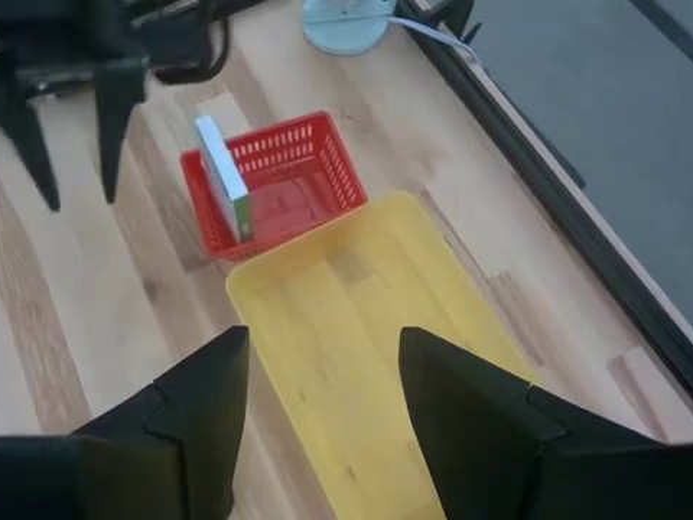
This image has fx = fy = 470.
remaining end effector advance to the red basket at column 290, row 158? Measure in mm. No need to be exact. 410
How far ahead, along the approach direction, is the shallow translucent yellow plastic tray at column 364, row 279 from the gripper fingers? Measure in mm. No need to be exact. 331
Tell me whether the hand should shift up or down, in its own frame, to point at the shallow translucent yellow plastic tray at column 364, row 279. down
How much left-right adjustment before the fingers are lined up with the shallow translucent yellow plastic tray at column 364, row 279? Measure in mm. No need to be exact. 71 to the right
